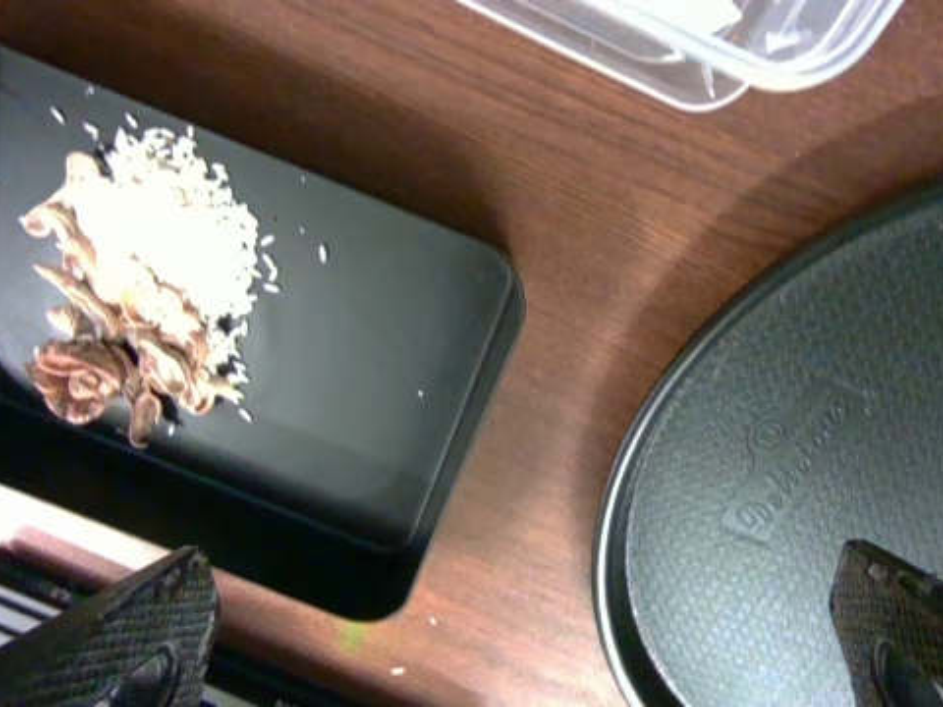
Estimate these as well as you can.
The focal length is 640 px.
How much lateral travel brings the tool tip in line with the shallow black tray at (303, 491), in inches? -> 4.4 inches to the left.
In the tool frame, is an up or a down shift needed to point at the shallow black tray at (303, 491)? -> Move down.
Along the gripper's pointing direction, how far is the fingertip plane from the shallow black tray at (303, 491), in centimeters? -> Roughly 18.2 centimeters ahead of the tips.
